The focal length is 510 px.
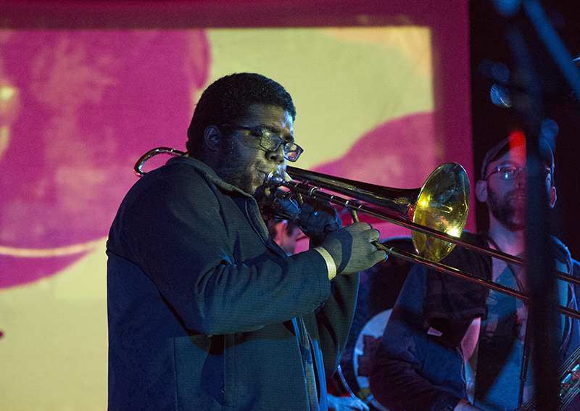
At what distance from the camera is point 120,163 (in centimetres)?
312

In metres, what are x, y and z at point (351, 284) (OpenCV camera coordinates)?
(0.27, 0.35, 2.24)

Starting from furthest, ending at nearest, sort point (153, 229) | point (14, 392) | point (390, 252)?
point (14, 392) → point (390, 252) → point (153, 229)

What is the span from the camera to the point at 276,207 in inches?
91.6

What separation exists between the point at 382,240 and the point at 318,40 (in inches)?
52.9

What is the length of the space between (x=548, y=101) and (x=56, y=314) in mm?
2793

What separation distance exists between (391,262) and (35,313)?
7.05 ft

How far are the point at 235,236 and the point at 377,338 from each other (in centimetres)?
166

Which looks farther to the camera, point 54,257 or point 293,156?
point 54,257

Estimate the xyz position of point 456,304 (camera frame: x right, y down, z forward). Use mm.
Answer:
(973, 581, 2973)

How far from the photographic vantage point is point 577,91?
41.9 inches

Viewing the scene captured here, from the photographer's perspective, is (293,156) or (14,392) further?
(14,392)

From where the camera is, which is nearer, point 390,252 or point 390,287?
point 390,252

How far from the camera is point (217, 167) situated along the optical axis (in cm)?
212

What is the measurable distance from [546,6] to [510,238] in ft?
4.66

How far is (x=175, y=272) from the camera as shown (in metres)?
1.49

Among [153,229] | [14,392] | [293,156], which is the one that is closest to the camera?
[153,229]

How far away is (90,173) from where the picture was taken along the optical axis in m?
3.08

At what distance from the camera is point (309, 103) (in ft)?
10.6

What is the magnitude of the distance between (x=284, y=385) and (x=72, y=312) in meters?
1.81

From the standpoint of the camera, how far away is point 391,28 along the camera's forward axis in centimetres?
331

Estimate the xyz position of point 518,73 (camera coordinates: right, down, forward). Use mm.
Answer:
(431, -250, 961)

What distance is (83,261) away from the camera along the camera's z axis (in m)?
3.02
